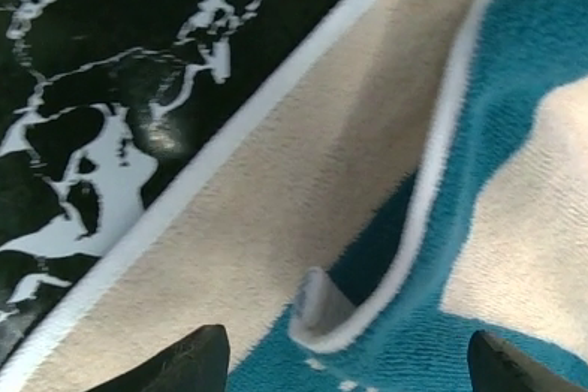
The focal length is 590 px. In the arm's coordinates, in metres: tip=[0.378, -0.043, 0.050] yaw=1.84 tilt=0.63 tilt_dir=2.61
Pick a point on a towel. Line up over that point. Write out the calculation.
Towel: at (551, 138)
Where the gripper would land: (304, 301)
Offset right in the picture ≈ 0.088 m
Offset up in the picture ≈ 0.040 m
Picture right, in the arm's axes = (cos(yaw), sin(yaw)) = (cos(1.84), sin(1.84)) = (-0.266, 0.964)
Picture up, in the arm's axes = (-sin(yaw), cos(yaw)) = (-0.964, -0.266)
Move = offset right × picture right + offset up × picture up = 0.088 × (-0.266, 0.964) + 0.040 × (-0.964, -0.266) = (-0.062, 0.074) m
Target = tip + move = (0.378, -0.043) + (-0.062, 0.074) = (0.316, 0.031) m
Distance to move = √((-0.062)² + 0.074²) = 0.097 m
Already lined up (within 0.02 m)? 0.097 ≥ 0.02, so no
